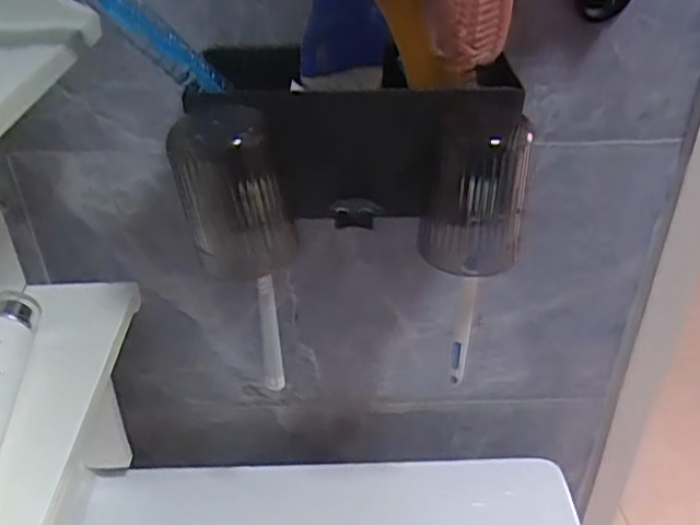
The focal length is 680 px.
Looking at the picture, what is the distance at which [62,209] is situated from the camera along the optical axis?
1.846 feet

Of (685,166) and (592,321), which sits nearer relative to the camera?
(685,166)

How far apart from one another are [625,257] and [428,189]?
0.229 metres

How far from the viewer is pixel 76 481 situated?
0.638 metres

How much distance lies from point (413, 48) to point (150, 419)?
47.6cm

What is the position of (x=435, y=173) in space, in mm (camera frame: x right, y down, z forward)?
(58, -61, 460)

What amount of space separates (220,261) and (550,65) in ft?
0.891

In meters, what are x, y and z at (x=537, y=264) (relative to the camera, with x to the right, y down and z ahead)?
(0.166, 0.001, 0.600)

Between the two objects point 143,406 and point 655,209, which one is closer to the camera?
point 655,209

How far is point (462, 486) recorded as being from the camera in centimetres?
65.5

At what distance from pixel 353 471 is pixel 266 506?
0.091m

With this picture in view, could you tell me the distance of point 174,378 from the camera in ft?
2.219

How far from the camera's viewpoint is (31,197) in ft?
1.817

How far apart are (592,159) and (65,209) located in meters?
0.432

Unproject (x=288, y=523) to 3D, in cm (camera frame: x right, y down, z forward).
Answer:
(-5.8, 24.4, 63.3)

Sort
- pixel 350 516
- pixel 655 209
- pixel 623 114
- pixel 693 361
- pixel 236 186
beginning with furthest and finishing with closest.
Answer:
pixel 693 361
pixel 350 516
pixel 655 209
pixel 623 114
pixel 236 186

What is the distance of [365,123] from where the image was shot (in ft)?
1.327

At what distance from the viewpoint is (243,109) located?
0.400 metres

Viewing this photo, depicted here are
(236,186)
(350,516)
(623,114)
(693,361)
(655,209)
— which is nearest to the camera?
(236,186)

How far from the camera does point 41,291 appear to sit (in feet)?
1.704

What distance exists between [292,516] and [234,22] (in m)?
0.440

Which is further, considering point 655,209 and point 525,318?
point 525,318

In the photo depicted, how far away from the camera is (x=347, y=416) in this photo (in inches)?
27.94
